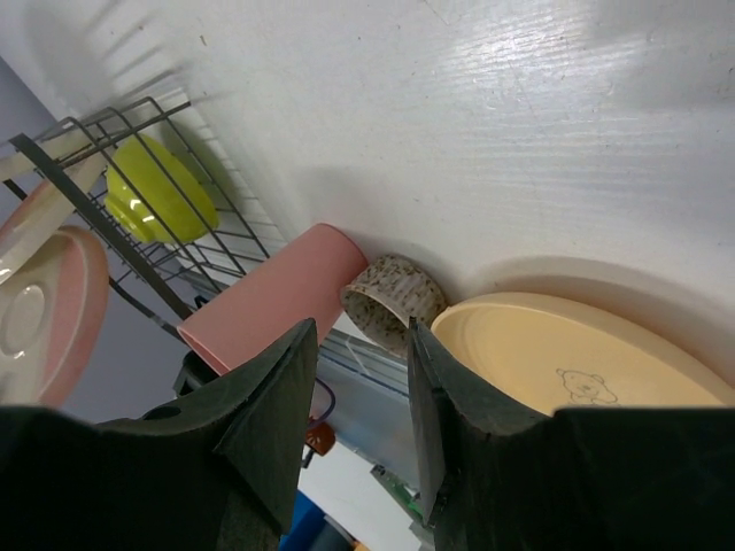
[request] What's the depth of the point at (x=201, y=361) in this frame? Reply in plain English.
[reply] Maybe 602 mm.
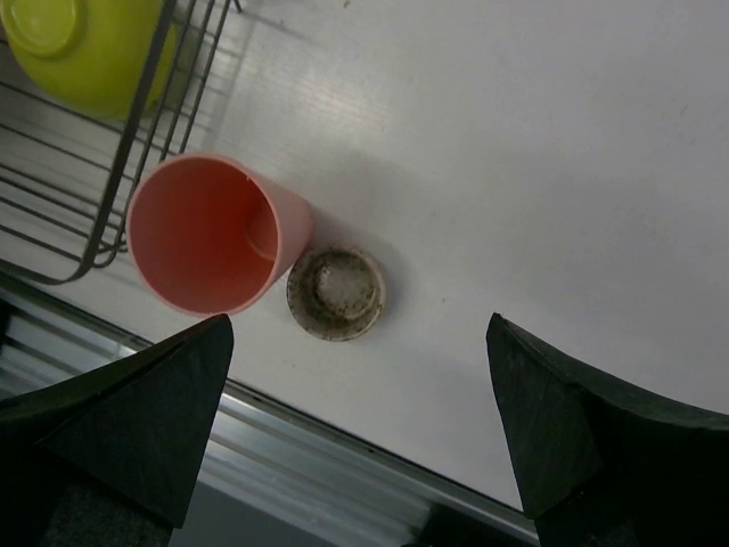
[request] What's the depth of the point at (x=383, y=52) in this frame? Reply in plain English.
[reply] Maybe 333 mm.
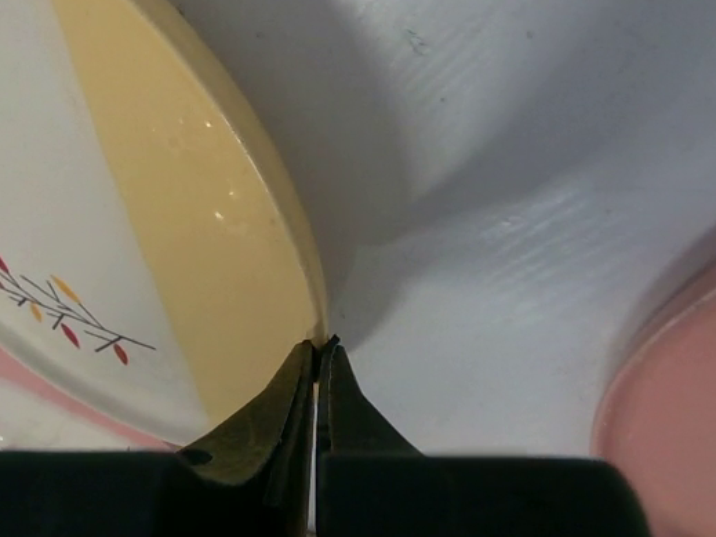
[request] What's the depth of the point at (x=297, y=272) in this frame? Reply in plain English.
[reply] Maybe 157 mm.
